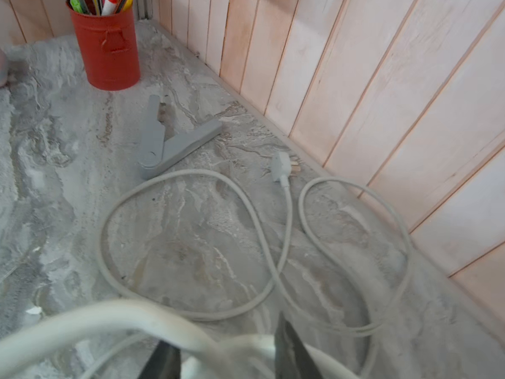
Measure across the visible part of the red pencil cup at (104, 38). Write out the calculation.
Actual size ~ 8.7 cm
Opposite edges: (78, 45), (134, 32)
Size in pixels = sqrt((134 - 78)**2 + (45 - 32)**2) = 57 px
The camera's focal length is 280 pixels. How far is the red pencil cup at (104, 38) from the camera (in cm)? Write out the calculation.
Distance = focal length * actual size / size in pixels = 280 * 8.7 / 57 = 42.7 cm
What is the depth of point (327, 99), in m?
0.41
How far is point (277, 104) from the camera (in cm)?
48.9
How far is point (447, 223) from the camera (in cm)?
34.5
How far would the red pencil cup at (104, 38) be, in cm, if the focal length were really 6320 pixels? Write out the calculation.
Distance = focal length * actual size / size in pixels = 6320 * 8.7 / 57 = 964.6 cm
